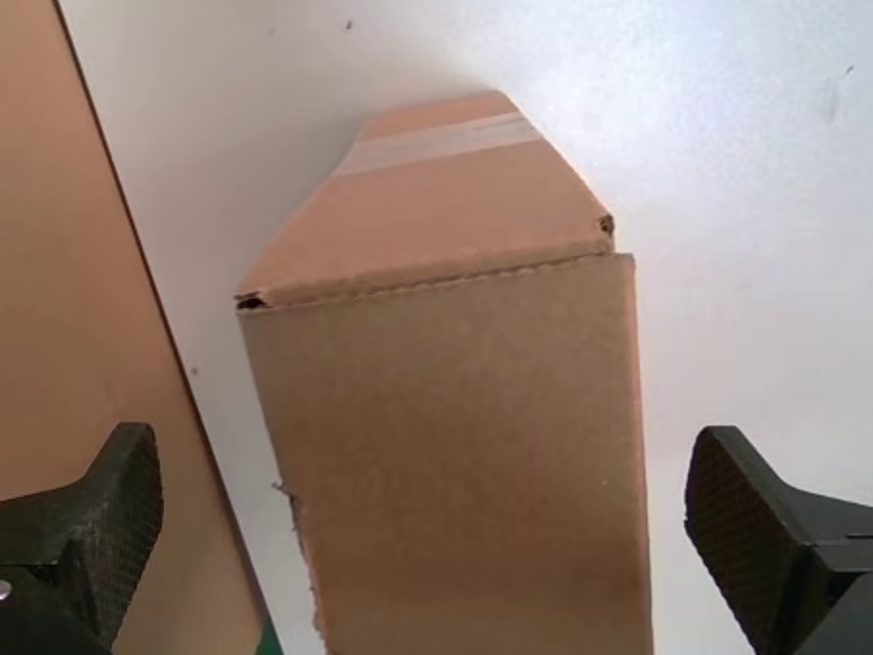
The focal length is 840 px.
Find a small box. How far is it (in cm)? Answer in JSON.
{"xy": [455, 496], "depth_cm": 12.0}
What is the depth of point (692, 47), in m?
0.312
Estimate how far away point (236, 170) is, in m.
0.351
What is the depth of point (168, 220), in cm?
36.6
